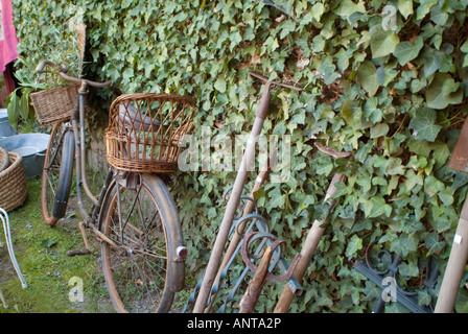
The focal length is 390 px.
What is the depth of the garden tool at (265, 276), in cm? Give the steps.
Opposite edges: (253, 231), (252, 311)
Physical size across the line of sight ≈ 31.6 cm
Size in the image = √((253 - 252)² + (311 - 231)²) = 80 px
Distance from the camera = focal length · physical size / size in the image = 390 · 31.6 / 80 = 154.1 cm
